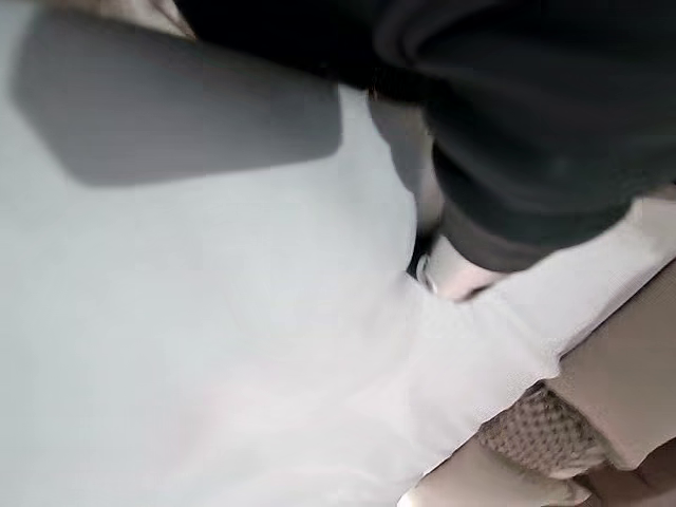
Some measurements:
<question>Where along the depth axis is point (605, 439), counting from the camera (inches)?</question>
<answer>31.4</answer>
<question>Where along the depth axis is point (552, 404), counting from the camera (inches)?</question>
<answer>33.0</answer>
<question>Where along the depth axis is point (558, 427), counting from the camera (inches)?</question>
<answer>33.1</answer>
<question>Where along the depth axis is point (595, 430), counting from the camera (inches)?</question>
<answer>31.7</answer>
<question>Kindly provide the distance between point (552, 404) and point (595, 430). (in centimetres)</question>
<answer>10.5</answer>
